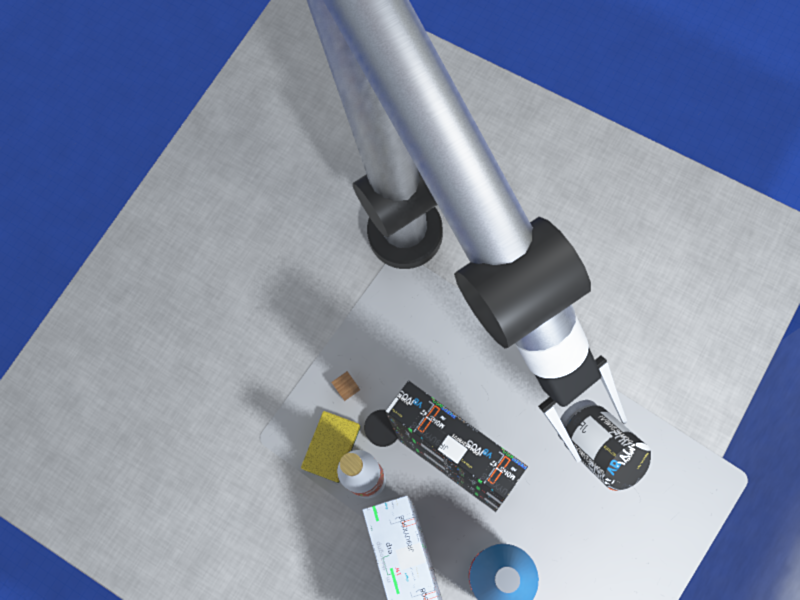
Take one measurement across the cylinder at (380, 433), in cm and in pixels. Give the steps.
Real size ~ 5.7 cm
Opposite edges: (371, 413), (386, 446)
Size in pixels = sqrt((386 - 371)**2 + (446 - 413)**2) = 36 px
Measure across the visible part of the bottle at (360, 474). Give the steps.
Real size ~ 5.6 cm
Opposite edges: (347, 488), (376, 460)
Size in pixels = sqrt((376 - 347)**2 + (488 - 460)**2) = 40 px
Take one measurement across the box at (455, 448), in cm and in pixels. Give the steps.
Real size ~ 18.6 cm
Opposite edges: (392, 402), (511, 489)
Size in pixels = sqrt((511 - 392)**2 + (489 - 402)**2) = 147 px
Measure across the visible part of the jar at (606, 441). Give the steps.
Real size ~ 6.9 cm
Opposite edges: (584, 464), (623, 425)
Size in pixels = sqrt((623 - 584)**2 + (464 - 425)**2) = 55 px
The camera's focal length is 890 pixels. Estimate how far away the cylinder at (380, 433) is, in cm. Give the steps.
Distance from the camera = focal length * real size / size in pixels = 890 * 5.7 / 36 = 140.9 cm
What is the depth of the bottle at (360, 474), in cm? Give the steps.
Distance from the camera = focal length * real size / size in pixels = 890 * 5.6 / 40 = 124.6 cm
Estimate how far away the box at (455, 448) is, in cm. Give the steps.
Distance from the camera = focal length * real size / size in pixels = 890 * 18.6 / 147 = 112.6 cm
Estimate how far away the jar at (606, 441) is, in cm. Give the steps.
Distance from the camera = focal length * real size / size in pixels = 890 * 6.9 / 55 = 111.7 cm
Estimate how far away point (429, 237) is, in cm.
150.2
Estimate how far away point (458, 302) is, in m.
1.504
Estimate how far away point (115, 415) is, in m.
1.488
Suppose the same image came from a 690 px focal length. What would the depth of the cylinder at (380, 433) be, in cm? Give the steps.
Distance from the camera = focal length * real size / size in pixels = 690 * 5.7 / 36 = 109.2 cm
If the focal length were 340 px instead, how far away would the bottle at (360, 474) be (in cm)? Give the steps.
Distance from the camera = focal length * real size / size in pixels = 340 * 5.6 / 40 = 47.6 cm
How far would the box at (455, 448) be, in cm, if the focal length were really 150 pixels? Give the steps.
Distance from the camera = focal length * real size / size in pixels = 150 * 18.6 / 147 = 19.0 cm
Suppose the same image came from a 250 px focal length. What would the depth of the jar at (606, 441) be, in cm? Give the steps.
Distance from the camera = focal length * real size / size in pixels = 250 * 6.9 / 55 = 31.4 cm
